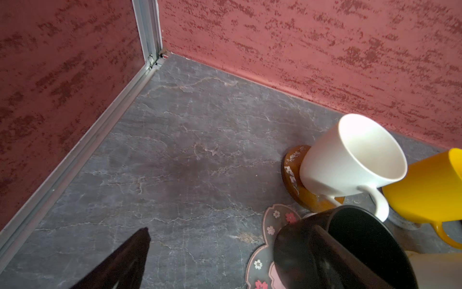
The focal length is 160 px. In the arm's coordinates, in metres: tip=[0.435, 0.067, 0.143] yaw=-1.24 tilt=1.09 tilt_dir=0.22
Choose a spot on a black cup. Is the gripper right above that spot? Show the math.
Black cup: at (362, 240)
Where the gripper would land: (206, 252)
Gap right in the picture ≈ 0.155 m
Gap up in the picture ≈ 0.006 m
Picture right, in the arm's axes = (cos(yaw), sin(yaw)) = (cos(-1.24), sin(-1.24)) = (0.325, -0.946)
Picture up, in the arm's axes = (-sin(yaw), cos(yaw)) = (0.946, 0.325)
Move = gap right × picture right + gap up × picture up = 0.155 × (0.325, -0.946) + 0.006 × (0.946, 0.325) = (0.056, -0.145) m
Target = tip + move = (0.435, 0.067) + (0.056, -0.145) = (0.491, -0.078) m
Length of the move = √(0.056² + (-0.145)²) = 0.155 m
Lined up (within 0.02 m)? 0.155 ≥ 0.02, so no
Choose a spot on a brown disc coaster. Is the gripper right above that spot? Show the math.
Brown disc coaster: at (292, 172)
Where the gripper would land: (206, 252)
Gap right in the picture ≈ 0.131 m
Gap up in the picture ≈ 0.102 m
Picture right, in the arm's axes = (cos(yaw), sin(yaw)) = (cos(-1.24), sin(-1.24)) = (0.325, -0.946)
Picture up, in the arm's axes = (-sin(yaw), cos(yaw)) = (0.946, 0.325)
Move = gap right × picture right + gap up × picture up = 0.131 × (0.325, -0.946) + 0.102 × (0.946, 0.325) = (0.139, -0.091) m
Target = tip + move = (0.435, 0.067) + (0.139, -0.091) = (0.574, -0.024) m
Length of the move = √(0.139² + (-0.091)²) = 0.166 m
Lined up (within 0.02 m)? 0.166 ≥ 0.02, so no
